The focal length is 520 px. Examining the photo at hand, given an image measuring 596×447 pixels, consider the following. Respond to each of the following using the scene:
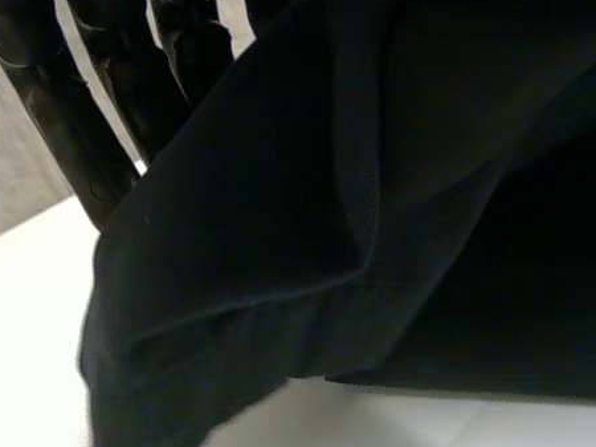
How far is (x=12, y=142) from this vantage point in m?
0.546

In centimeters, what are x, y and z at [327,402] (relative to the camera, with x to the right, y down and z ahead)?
(1.1, 6.5, 18.9)

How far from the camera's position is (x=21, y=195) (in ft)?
1.841

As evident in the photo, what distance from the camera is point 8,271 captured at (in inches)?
16.61

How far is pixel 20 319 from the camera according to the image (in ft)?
1.060

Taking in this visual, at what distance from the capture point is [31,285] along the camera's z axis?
0.370 metres

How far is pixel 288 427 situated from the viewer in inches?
7.19

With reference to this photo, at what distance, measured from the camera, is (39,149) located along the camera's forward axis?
565 millimetres

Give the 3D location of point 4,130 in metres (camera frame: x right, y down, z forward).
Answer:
(-0.318, -0.101, 0.540)

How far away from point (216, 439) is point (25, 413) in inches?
4.23

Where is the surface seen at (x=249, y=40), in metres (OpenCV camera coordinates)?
(-0.067, -0.249, 0.706)

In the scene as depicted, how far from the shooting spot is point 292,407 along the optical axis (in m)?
0.190

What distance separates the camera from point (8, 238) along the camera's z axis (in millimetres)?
522
